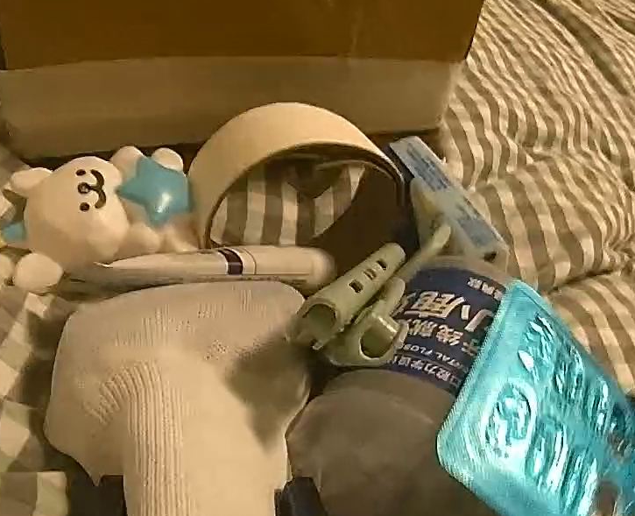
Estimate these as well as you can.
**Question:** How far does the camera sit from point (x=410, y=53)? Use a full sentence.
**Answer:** Looking through the camera, point (x=410, y=53) is about 237 millimetres away.

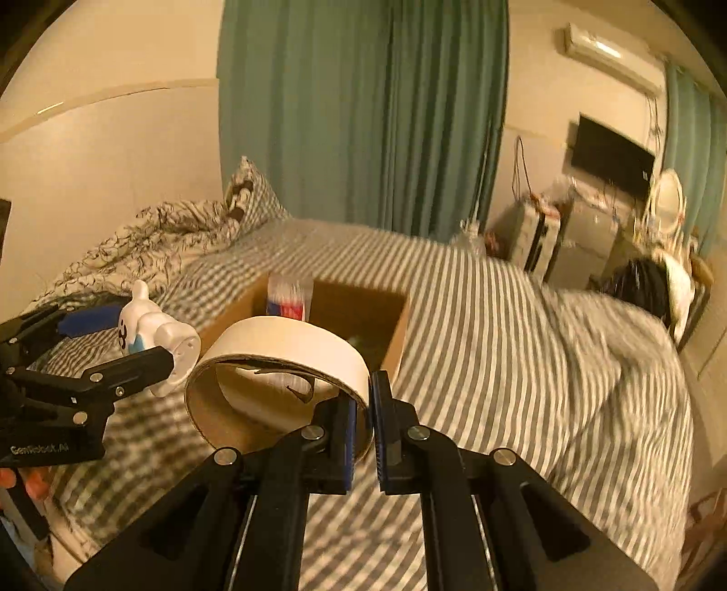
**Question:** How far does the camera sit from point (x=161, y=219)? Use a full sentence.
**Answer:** Looking through the camera, point (x=161, y=219) is about 590 millimetres away.

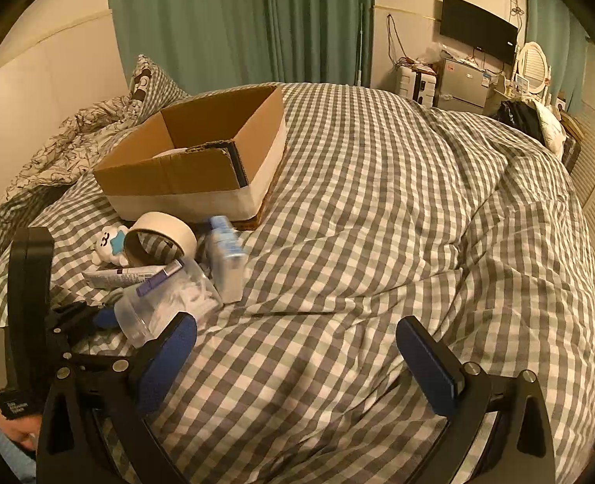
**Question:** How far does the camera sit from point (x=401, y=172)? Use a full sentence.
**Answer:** Looking through the camera, point (x=401, y=172) is about 313 millimetres away.

